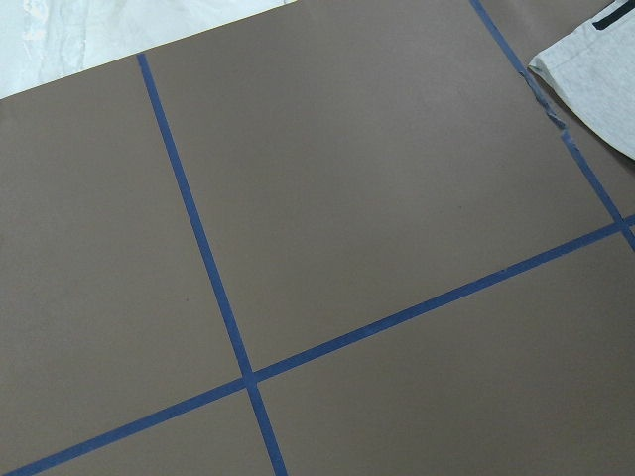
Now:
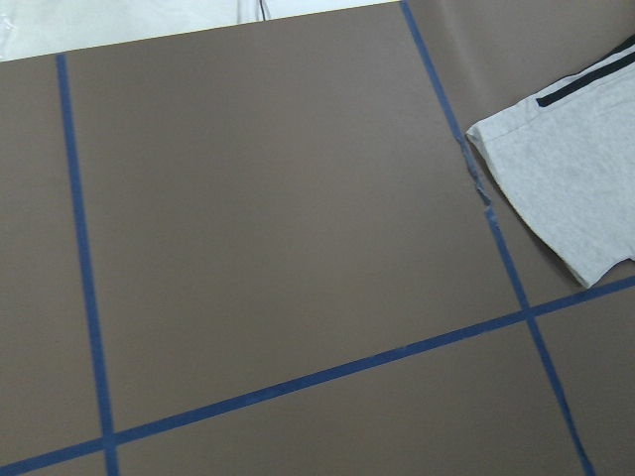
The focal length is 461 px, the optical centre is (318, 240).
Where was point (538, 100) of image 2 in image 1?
[595, 24]
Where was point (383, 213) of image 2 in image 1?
[463, 150]
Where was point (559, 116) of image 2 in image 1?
[618, 36]
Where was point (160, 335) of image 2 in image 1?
[277, 284]
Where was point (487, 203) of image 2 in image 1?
[562, 127]
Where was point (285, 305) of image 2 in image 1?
[385, 245]
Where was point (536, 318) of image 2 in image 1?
[630, 229]
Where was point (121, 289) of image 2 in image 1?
[235, 248]
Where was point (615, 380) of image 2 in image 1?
out of view
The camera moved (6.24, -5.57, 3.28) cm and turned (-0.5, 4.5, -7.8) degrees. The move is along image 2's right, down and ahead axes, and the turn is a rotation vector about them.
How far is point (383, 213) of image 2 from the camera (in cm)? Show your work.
Same point in image 1: (463, 150)
Lens distortion: small
Corrected for the turn = (463, 150) rotated by (0.5, -4.5, 7.8) degrees = (435, 166)
Shift in x = 435 − 383 = 52 px
Pixels from centre = 435 − 318 = 117 px
Depth = (focal length × move right − pixels from centre × move ahead) ÷ shift = (461 × 6.24 − 117 × 3.28) ÷ 52 = (2876.64 − 383.76) ÷ 52 = 2492.88 ÷ 52 = 47.9 cm
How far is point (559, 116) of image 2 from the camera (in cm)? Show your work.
Same point in image 1: (618, 36)
Lens distortion: small
Corrected for the turn = (618, 36) rotated by (0.5, -4.5, 7.8) degrees = (593, 79)
Shift in y = 79 − 116 = -37 px
Pixels from centre = 79 − 240 = -161 px
Depth = (focal length × move down − pixels from centre × move ahead) ÷ shift = (461 × (-5.57) − (-161) × 3.28) ÷ (-37) = (-2567.77 − (-528.08)) ÷ (-37) = -2039.69 ÷ (-37) = 55.1 cm
